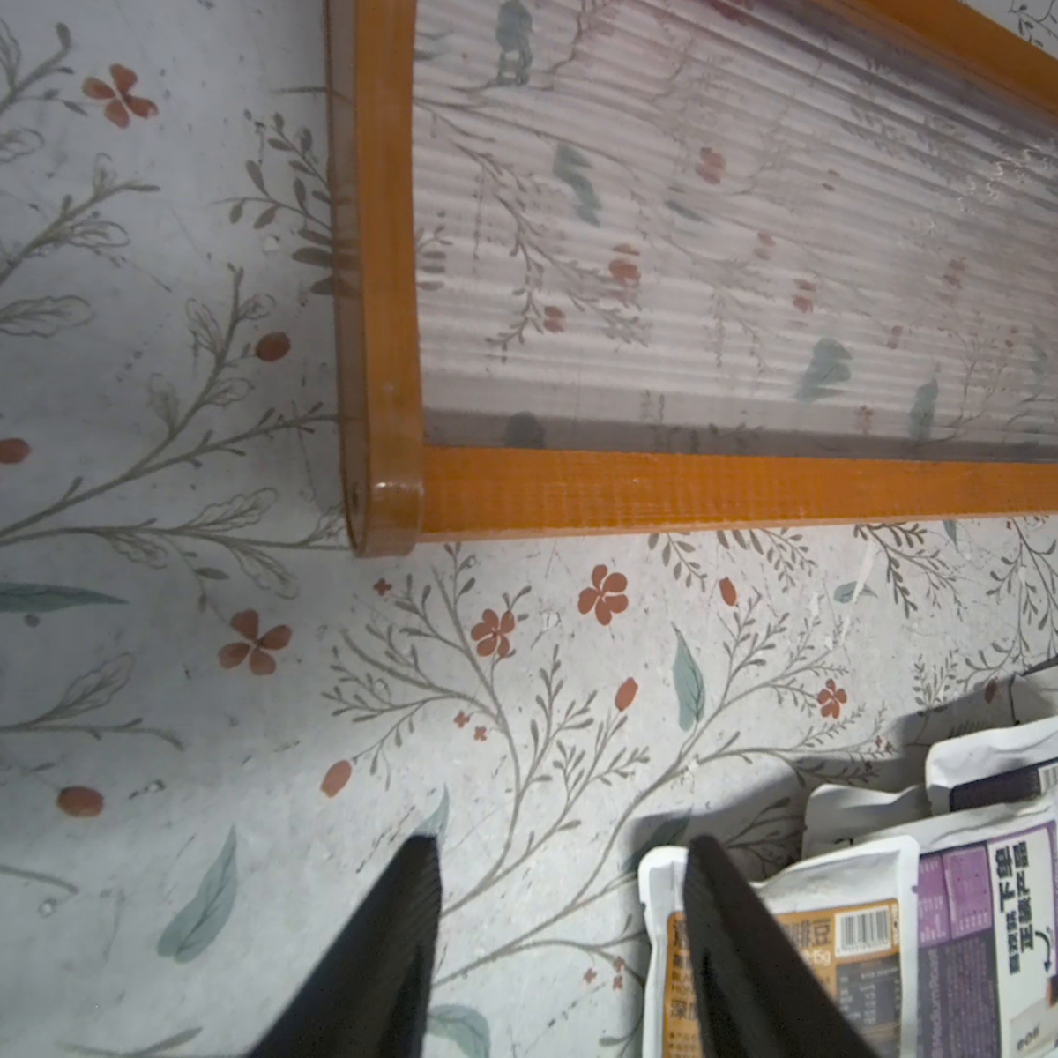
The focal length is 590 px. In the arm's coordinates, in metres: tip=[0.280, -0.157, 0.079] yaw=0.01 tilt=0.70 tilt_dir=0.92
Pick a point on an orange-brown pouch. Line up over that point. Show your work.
Orange-brown pouch: at (839, 954)
Going straight down, the gripper lands at: (439, 752)
Error right in the image ~ 0.115 m
Error up in the image ~ -0.064 m
Image right, in the arm's axes = (cos(yaw), sin(yaw)) = (cos(0.01), sin(0.01)) = (1.000, 0.010)
Image up, in the arm's axes = (-sin(yaw), cos(yaw)) = (-0.010, 1.000)
Move = error right * image right + error up * image up = 0.115 * (1.000, 0.010) + (-0.064) * (-0.010, 1.000) = (0.116, -0.063) m
Target = tip + move = (0.280, -0.157) + (0.116, -0.063) = (0.396, -0.220) m
Distance to move = sqrt(0.116**2 + (-0.063)**2) = 0.132 m
Lined up already (within 0.02 m)? 0.132 >= 0.02, so no
